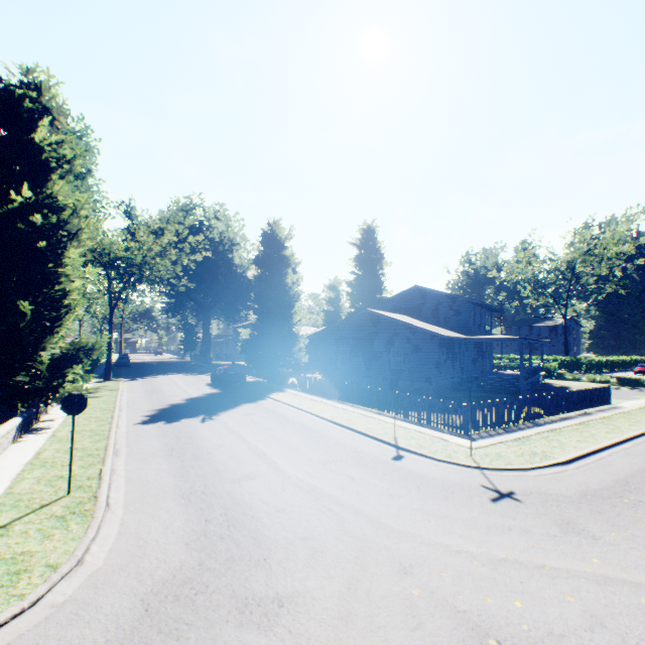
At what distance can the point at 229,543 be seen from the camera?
19.3 feet

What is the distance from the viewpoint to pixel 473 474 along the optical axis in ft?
30.3

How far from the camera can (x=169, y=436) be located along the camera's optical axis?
12633mm

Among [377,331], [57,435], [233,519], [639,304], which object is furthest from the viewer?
[639,304]

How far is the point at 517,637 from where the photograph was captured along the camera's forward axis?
4059 millimetres

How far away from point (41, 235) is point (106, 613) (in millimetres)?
15321

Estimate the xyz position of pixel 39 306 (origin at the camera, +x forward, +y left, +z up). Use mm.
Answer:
(13719, 12025, 665)

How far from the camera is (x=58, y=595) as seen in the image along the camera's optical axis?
182 inches

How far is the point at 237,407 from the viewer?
18.6 m

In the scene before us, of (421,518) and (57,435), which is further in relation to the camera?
(57,435)

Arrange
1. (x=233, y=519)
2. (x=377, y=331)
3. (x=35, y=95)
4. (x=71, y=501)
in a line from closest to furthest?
1. (x=233, y=519)
2. (x=71, y=501)
3. (x=35, y=95)
4. (x=377, y=331)

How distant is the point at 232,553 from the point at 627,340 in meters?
98.1

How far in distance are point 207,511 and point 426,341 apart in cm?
1950

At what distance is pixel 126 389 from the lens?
25.4 meters

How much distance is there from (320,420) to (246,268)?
45958mm

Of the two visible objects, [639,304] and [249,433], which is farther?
[639,304]

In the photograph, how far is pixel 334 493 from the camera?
7941 millimetres

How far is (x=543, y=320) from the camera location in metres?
74.0

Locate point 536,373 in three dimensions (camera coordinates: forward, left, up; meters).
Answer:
(31.36, -20.82, -4.95)

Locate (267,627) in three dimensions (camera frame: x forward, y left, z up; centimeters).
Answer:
(415, 71, -392)

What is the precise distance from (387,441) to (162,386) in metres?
22.0

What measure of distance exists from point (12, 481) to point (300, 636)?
8.69 m

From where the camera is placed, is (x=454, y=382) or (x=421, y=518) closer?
(x=421, y=518)
